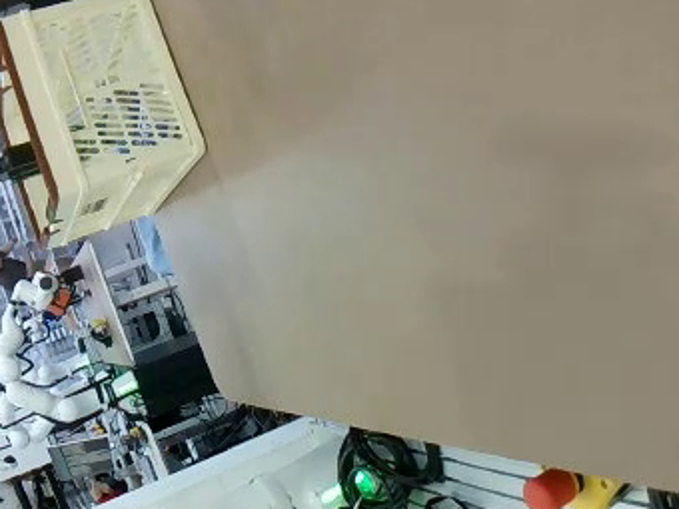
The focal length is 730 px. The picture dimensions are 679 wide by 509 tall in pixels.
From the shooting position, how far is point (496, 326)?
0.487m

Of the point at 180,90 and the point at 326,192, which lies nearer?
the point at 326,192

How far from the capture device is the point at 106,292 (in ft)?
8.434

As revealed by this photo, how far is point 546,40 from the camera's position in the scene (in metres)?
0.371

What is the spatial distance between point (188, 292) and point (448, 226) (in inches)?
27.87

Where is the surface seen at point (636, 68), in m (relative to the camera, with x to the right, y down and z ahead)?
(0.144, -0.093, 0.327)

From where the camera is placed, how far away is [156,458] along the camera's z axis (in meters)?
2.642

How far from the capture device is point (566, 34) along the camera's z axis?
0.358 meters

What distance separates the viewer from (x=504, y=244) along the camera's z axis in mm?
456

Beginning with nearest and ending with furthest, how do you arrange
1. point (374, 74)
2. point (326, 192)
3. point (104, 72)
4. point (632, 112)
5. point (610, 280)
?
point (632, 112)
point (610, 280)
point (374, 74)
point (326, 192)
point (104, 72)

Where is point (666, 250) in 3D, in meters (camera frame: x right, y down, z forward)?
(0.166, -0.006, 0.345)

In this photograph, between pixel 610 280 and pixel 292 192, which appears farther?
pixel 292 192

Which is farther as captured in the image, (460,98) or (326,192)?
(326,192)

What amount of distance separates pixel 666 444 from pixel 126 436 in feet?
9.050

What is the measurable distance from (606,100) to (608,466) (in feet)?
0.742

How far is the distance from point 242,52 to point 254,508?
2.140 feet

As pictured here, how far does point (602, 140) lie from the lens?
14.19 inches

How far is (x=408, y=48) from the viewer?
0.474 meters

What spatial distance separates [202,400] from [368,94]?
2912 mm

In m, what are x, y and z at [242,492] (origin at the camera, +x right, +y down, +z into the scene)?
(-0.142, 0.352, 1.030)

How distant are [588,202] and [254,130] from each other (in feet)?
1.368

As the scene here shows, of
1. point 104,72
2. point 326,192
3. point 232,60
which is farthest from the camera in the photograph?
point 104,72

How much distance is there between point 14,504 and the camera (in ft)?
12.854
